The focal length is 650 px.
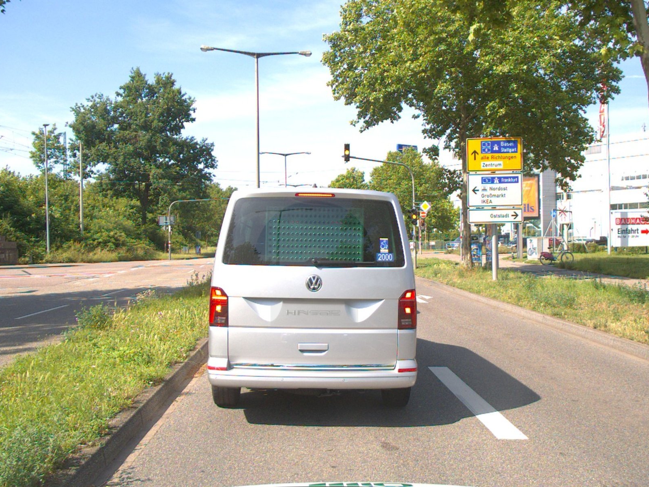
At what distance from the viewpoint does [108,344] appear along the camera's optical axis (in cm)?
790

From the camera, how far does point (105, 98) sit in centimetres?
7612

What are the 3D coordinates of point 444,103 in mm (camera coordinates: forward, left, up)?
(28454, -5209, 5794)

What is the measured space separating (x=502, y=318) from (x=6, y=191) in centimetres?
4704

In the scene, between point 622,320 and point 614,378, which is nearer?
point 614,378

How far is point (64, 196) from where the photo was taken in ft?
226

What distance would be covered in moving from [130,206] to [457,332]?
73.7m

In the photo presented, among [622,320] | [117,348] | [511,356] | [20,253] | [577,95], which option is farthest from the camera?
[20,253]

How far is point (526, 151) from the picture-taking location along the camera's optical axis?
2629 centimetres

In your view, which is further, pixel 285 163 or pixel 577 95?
pixel 285 163

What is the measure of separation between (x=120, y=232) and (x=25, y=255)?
1559 cm

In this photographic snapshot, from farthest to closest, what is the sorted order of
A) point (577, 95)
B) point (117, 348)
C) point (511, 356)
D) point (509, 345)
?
point (577, 95) > point (509, 345) > point (511, 356) > point (117, 348)

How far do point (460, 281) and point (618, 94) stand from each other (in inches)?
381

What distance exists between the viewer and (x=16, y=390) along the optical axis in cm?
548

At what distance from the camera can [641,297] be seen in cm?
1537

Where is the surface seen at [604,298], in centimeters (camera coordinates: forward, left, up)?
(1577, -676, -125)

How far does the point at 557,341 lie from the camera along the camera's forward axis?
34.5 feet

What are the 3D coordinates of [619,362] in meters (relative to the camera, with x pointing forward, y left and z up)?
(8.65, -3.90, -1.49)

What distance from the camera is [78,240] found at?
180ft

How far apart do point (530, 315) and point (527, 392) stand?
287 inches

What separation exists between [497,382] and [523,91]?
54.8 ft

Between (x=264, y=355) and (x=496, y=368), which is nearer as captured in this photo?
(x=264, y=355)

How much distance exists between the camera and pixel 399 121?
25.1m
